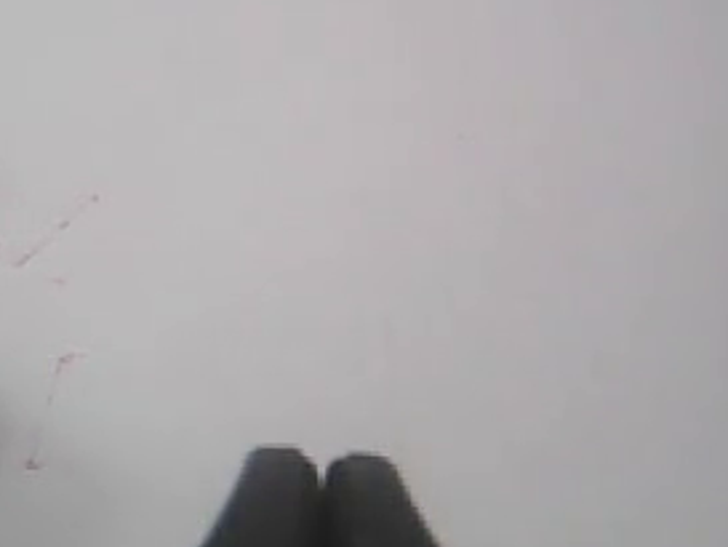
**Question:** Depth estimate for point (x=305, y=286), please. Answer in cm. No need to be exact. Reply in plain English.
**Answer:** About 39 cm from the camera.

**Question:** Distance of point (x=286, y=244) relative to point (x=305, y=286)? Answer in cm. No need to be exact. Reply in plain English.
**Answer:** Close to 2 cm.

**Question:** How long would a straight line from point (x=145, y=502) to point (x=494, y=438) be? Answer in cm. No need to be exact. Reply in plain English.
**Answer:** Approximately 9 cm.

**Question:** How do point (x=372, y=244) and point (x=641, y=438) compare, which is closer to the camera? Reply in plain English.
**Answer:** It looks like point (x=641, y=438) is nearer.

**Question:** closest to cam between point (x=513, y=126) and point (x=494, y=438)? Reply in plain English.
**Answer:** It's point (x=494, y=438).

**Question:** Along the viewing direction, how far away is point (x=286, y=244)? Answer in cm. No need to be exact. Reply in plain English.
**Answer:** Around 40 cm.

